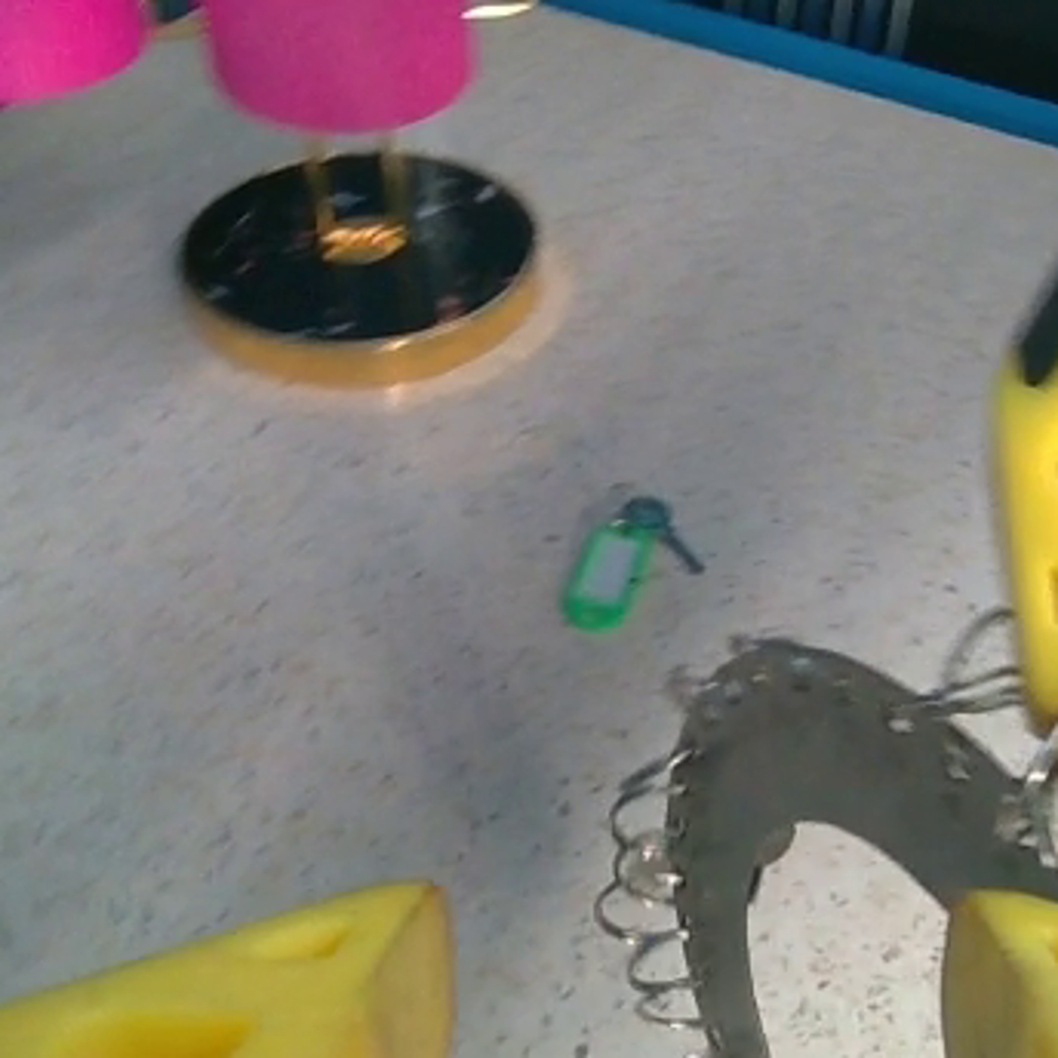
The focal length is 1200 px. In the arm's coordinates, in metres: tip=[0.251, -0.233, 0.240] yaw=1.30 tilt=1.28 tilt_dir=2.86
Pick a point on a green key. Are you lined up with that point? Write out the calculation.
Green key: pixel (604, 573)
Going straight down, the gripper lands: below the image
Error right in the image ≈ -0.023 m
Error up in the image ≈ 0.246 m
Image right, in the arm's axes = (cos(yaw), sin(yaw)) = (cos(1.30), sin(1.30)) = (0.267, 0.964)
Image up, in the arm's axes = (-sin(yaw), cos(yaw)) = (-0.964, 0.267)
Move = error right · image right + error up · image up = -0.023 · (0.267, 0.964) + 0.246 · (-0.964, 0.267) = (-0.243, 0.044) m
New position = tip + move = (0.251, -0.233) + (-0.243, 0.044) = (0.008, -0.189) m
Distance to move = √((-0.243)² + 0.044²) = 0.247 m
Lined up (within 0.02 m)? 0.247 ≥ 0.02, so no
